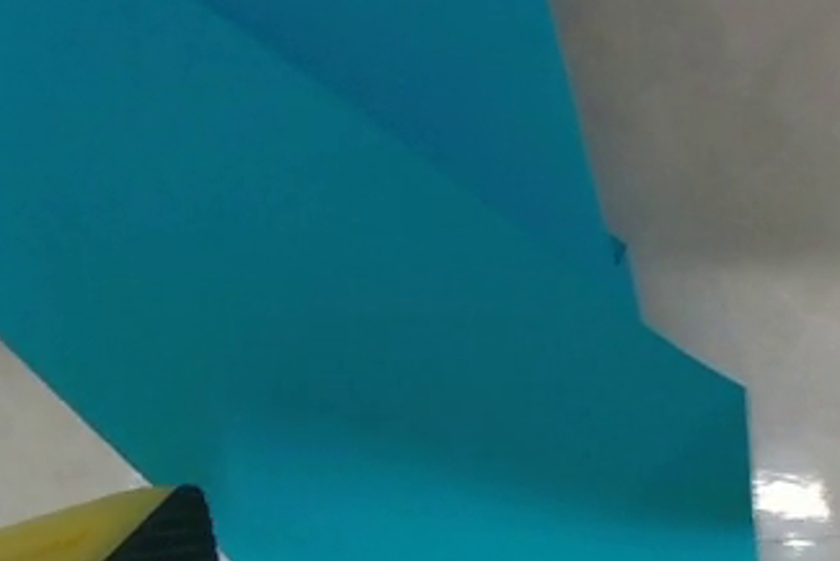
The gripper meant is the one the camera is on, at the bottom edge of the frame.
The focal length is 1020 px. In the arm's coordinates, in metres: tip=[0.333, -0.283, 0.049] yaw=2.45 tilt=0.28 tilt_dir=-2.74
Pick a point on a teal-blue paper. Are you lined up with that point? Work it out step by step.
Teal-blue paper: at (471, 474)
Spot straight below the gripper: (529, 458)
Error right in the picture ≈ -0.006 m
Error up in the picture ≈ -0.002 m
Picture right, in the arm's axes = (cos(yaw), sin(yaw)) = (cos(2.45), sin(2.45)) = (-0.770, 0.638)
Picture up, in the arm's axes = (-sin(yaw), cos(yaw)) = (-0.638, -0.770)
Move = error right × picture right + error up × picture up = -0.006 × (-0.770, 0.638) + (-0.002) × (-0.638, -0.770) = (0.006, -0.002) m
New position = tip + move = (0.333, -0.283) + (0.006, -0.002) = (0.339, -0.285) m
Distance to move = √(0.006² + (-0.002)²) = 0.006 m
Lined up (within 0.02 m)? 0.006 < 0.02, so yes
